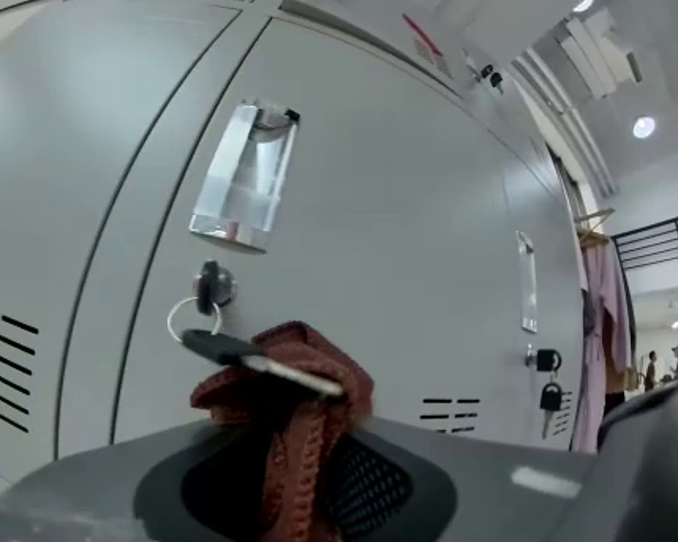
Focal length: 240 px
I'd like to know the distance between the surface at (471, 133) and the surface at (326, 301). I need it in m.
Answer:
0.263 metres
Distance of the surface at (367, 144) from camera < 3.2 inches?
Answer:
no
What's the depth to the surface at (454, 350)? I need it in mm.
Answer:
166 millimetres
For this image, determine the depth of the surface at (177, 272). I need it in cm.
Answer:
9.1 centimetres
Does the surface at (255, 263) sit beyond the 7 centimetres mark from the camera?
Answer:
yes
